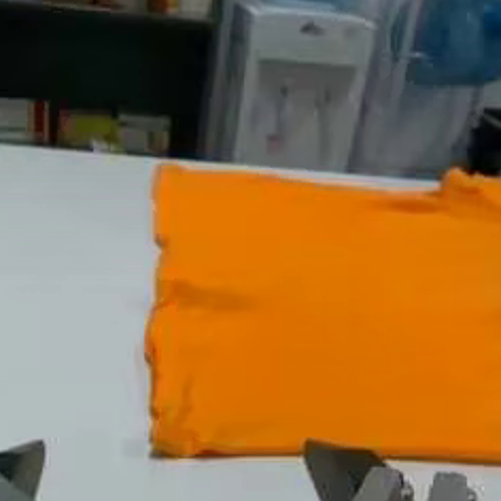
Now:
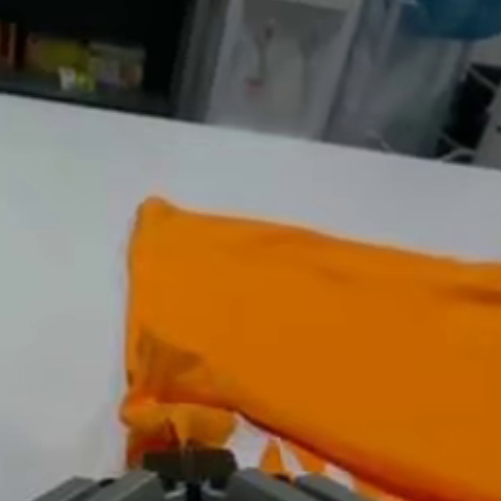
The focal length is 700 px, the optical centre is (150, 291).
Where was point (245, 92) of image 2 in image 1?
[265, 148]
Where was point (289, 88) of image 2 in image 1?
[308, 141]
